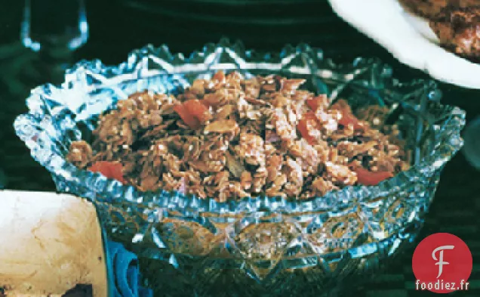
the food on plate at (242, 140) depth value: 18.2 inches
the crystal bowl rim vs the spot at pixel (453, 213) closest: The crystal bowl rim
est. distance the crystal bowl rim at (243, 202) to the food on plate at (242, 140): 2.1 inches
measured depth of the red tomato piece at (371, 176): 18.5 inches
